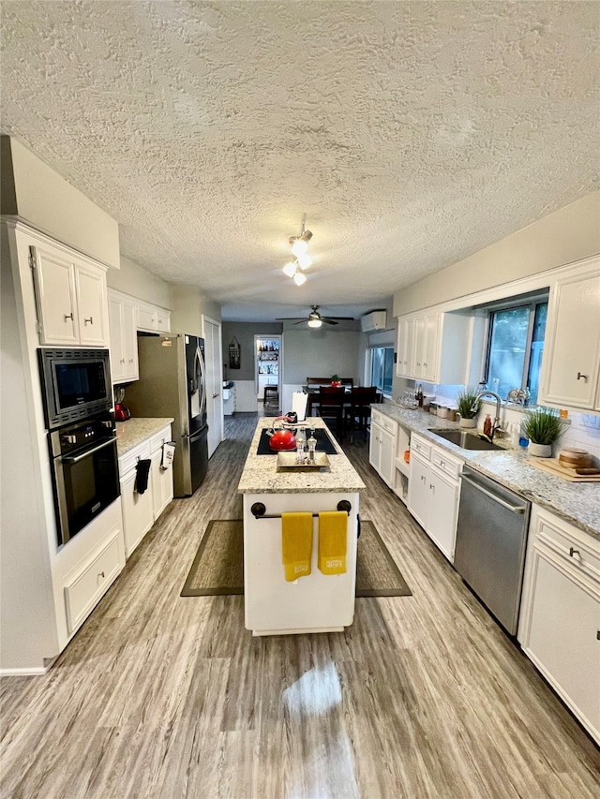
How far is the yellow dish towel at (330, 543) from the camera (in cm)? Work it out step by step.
Edges: (332, 511), (332, 575)
Real size ≈ 33.9 cm
Size in pixels = 575 - 511 = 64 px
Focal length ≈ 320 px
Depth = focal length * real size / size in pixels = 320 * 33.9 / 64 = 169.5 cm
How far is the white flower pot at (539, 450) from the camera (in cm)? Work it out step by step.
Edges: (527, 448), (552, 453)
Real size ≈ 17.8 cm
Size in pixels = sqrt((552 - 527)^2 + (453 - 448)^2) = 25 px
Depth = focal length * real size / size in pixels = 320 * 17.8 / 25 = 227.8 cm
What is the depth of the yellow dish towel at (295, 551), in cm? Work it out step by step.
Edges: (296, 512), (296, 580)
Real size ≈ 35.9 cm
Size in pixels = 580 - 512 = 68 px
Depth = focal length * real size / size in pixels = 320 * 35.9 / 68 = 168.9 cm
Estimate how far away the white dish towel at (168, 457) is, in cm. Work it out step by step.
Edges: (168, 441), (166, 470)
Real size ≈ 28.4 cm
Size in pixels = sqrt((168 - 166)^2 + (470 - 441)^2) = 29 px
Depth = focal length * real size / size in pixels = 320 * 28.4 / 29 = 313.4 cm
